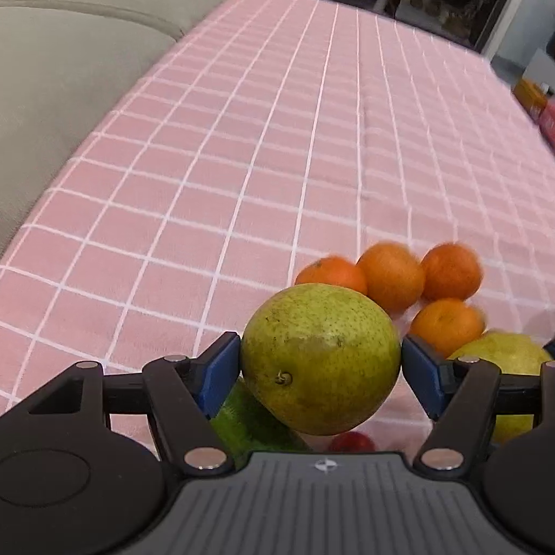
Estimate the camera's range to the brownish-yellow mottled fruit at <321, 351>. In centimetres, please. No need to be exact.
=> 13 cm
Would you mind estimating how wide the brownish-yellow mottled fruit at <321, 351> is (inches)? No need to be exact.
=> 2 in
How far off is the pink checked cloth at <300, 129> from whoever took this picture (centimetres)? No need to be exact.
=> 40 cm
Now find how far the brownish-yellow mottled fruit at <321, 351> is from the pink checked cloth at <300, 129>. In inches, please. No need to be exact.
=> 12 in
